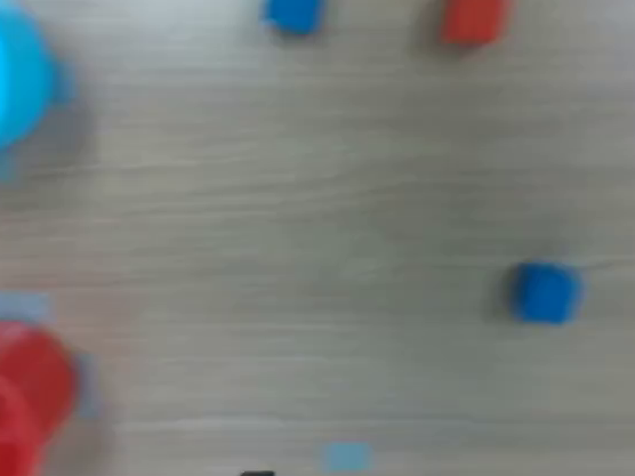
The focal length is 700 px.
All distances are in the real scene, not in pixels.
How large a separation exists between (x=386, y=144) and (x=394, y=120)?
0.013 metres

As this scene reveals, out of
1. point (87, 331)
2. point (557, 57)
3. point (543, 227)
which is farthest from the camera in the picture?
point (87, 331)

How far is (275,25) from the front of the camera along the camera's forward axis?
0.341 m

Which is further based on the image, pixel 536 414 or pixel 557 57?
pixel 536 414

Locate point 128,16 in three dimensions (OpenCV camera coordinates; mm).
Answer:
(-98, -114, 367)

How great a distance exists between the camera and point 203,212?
392 millimetres

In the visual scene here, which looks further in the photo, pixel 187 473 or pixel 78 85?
pixel 187 473

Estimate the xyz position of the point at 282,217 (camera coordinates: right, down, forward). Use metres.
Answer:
(-0.020, -0.012, 0.392)

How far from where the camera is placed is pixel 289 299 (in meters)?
0.404

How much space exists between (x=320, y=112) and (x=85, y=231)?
149 millimetres

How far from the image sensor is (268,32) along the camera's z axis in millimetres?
366

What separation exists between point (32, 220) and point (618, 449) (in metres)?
0.369

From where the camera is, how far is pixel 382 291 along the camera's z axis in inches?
15.78

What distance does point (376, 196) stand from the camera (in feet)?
1.268

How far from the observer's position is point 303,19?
33.9 centimetres

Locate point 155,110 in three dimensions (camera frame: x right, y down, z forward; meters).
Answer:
(-0.087, -0.069, 0.379)

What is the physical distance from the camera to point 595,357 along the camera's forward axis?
1.334ft

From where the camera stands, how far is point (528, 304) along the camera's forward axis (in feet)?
1.227

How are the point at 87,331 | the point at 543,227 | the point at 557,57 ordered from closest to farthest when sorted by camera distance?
the point at 557,57 < the point at 543,227 < the point at 87,331

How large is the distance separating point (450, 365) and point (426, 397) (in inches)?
0.98

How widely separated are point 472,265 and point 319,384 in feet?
0.378

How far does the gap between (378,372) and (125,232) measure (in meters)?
0.168
